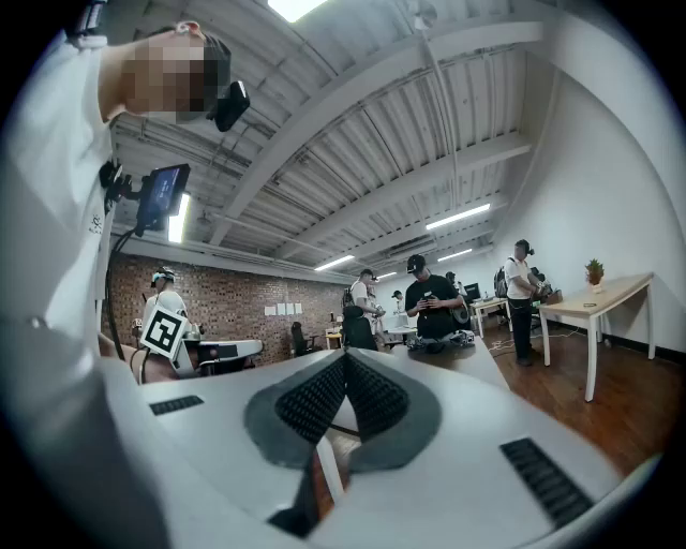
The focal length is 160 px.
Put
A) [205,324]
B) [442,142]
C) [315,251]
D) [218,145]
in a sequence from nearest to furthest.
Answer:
[218,145] → [442,142] → [205,324] → [315,251]

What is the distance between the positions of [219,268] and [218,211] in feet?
4.49

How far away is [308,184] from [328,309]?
4.17 metres

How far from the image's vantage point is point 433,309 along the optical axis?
141.4 cm

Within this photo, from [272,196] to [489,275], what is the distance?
6116 millimetres

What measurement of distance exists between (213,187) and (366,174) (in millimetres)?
2179

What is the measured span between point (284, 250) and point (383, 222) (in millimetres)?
2376

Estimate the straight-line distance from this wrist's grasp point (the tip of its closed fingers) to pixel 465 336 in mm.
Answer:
1375

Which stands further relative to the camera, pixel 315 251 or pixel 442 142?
pixel 315 251

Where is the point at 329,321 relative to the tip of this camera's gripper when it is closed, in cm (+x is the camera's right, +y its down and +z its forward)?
(-47.5, 164.0, 519.8)

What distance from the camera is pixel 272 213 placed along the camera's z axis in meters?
2.66

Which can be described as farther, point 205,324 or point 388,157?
point 205,324

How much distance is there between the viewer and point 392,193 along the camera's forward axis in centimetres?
222.4

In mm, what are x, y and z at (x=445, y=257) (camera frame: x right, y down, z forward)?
(3190, -417, 4582)

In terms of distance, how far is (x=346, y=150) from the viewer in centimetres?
170.7

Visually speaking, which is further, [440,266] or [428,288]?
[440,266]

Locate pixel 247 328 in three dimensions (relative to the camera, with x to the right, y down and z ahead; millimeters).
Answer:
(-2139, 1273, 3150)

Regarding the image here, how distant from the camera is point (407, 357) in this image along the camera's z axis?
1.06 meters

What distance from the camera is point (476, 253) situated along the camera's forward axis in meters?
4.21

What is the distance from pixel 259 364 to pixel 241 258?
242.0 centimetres

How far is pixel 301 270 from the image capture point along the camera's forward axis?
15.629 ft

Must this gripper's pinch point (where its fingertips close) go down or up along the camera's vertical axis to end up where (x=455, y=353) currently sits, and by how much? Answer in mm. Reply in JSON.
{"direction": "down", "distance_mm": 505}

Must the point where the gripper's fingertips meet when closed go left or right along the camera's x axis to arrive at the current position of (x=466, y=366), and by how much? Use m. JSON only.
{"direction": "right", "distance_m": 0.666}

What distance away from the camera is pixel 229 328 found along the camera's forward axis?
2849 millimetres

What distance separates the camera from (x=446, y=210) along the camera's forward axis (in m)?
3.15

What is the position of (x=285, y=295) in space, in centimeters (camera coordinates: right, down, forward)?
(-158.9, 66.4, 423.6)

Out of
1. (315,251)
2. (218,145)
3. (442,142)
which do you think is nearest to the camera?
(218,145)
